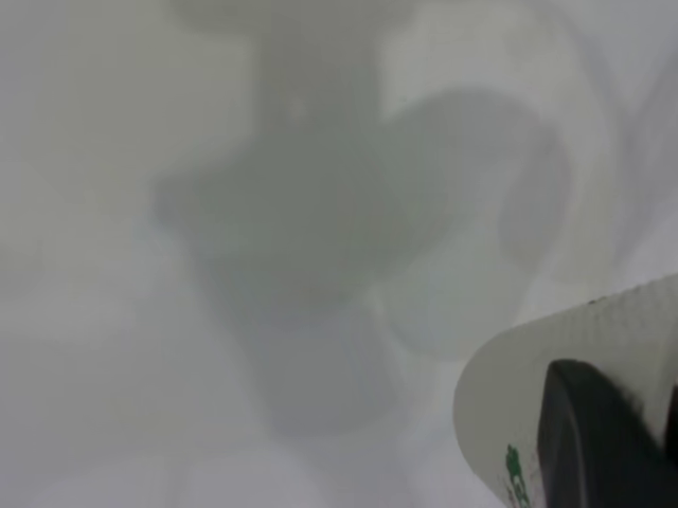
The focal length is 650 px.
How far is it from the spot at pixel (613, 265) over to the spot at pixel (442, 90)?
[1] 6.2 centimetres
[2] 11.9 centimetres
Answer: [2]
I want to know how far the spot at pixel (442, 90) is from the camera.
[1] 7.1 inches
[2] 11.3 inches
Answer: [2]
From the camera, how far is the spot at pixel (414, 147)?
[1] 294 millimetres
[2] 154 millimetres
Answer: [1]
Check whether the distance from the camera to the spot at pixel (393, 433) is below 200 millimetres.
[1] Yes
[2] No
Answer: [2]
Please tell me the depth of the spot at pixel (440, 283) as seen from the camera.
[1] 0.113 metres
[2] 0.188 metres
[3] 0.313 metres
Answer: [3]
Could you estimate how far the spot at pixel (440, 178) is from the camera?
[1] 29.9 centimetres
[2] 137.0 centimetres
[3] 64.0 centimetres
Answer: [1]
